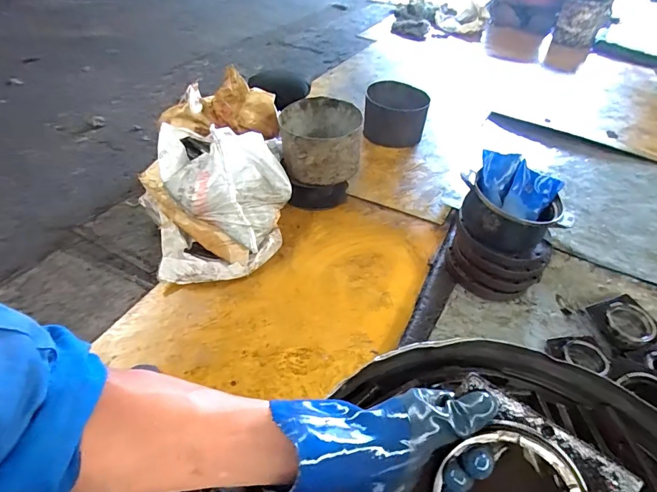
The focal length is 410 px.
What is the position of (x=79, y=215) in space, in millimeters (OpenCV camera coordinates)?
(-816, -99, 1330)

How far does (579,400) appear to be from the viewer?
578mm

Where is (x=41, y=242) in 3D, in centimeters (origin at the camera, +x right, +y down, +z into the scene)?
(-89.0, -1.2, 126.0)

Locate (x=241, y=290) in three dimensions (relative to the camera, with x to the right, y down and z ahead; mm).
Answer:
(-249, 128, 1167)

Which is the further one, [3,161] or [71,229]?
[3,161]

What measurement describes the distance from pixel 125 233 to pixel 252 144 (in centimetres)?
49.0

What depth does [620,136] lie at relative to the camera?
1846 millimetres

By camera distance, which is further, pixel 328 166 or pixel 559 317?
pixel 328 166

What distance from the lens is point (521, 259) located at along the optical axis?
1071 mm

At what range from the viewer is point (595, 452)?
0.342 m

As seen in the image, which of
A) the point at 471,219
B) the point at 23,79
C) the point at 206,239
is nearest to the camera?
the point at 471,219

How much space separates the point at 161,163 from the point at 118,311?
0.428 meters

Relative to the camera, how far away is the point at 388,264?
4.213ft

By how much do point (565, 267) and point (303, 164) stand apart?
87.2 cm

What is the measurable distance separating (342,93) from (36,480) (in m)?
2.034

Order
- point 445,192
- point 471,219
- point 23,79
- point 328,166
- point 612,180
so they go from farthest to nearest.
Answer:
point 23,79 → point 612,180 → point 445,192 → point 328,166 → point 471,219

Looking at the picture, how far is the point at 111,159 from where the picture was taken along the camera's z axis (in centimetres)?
150.9

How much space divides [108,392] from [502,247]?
0.972 m

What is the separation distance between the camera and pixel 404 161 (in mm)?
1685

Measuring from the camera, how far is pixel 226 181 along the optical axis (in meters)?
1.211

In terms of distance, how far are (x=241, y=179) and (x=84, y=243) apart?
0.510 m

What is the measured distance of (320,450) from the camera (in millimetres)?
317

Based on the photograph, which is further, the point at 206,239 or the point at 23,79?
the point at 23,79
